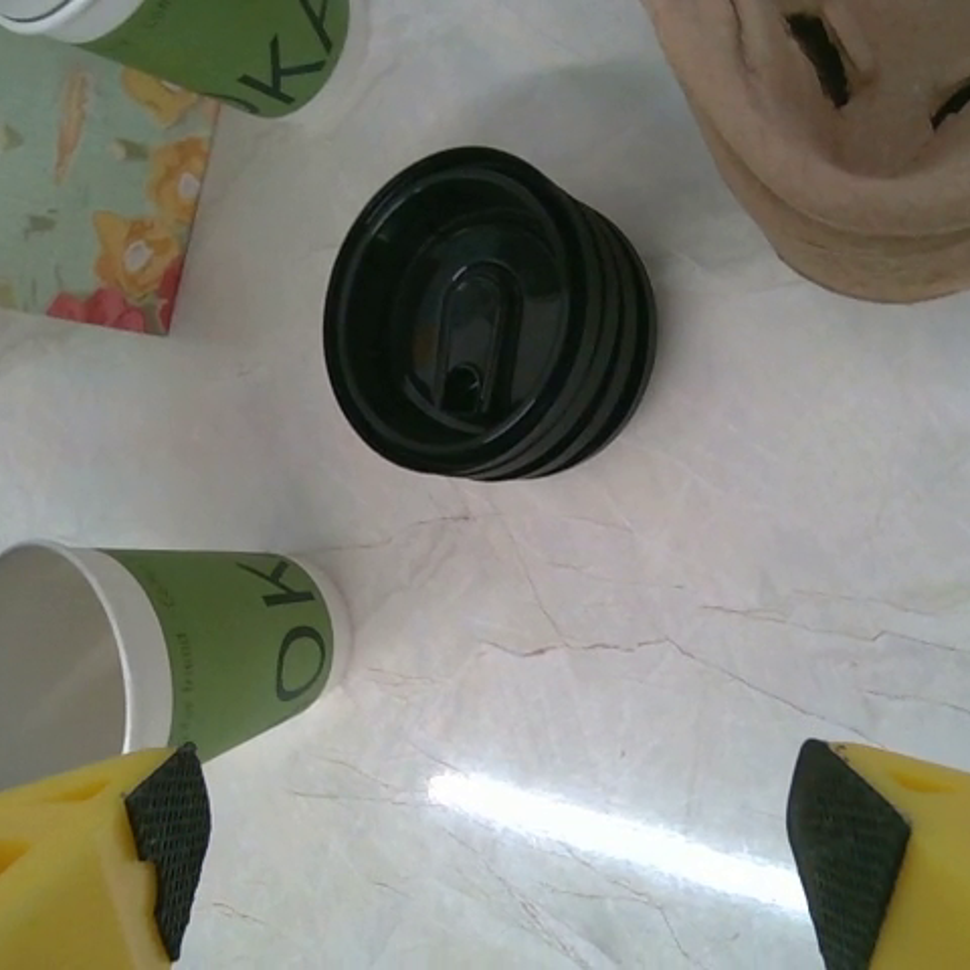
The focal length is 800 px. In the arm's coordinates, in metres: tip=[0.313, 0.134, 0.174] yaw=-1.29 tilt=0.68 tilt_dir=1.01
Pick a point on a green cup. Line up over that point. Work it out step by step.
Green cup: at (192, 651)
Going straight down, the gripper lands at: (754, 617)
Gap right in the picture ≈ -0.154 m
Gap up in the picture ≈ -0.010 m
Picture right, in the arm's axes = (cos(yaw), sin(yaw)) = (cos(-1.29), sin(-1.29)) = (0.277, -0.961)
Picture up, in the arm's axes = (-sin(yaw), cos(yaw)) = (0.961, 0.277)
Move = gap right · picture right + gap up · picture up = -0.154 · (0.277, -0.961) + (-0.010) · (0.961, 0.277) = (-0.052, 0.145) m
Target = tip + move = (0.313, 0.134) + (-0.052, 0.145) = (0.261, 0.279) m
Length of the move = √((-0.052)² + 0.145²) = 0.154 m
Lined up before moving (within 0.02 m)? 0.154 ≥ 0.02, so no
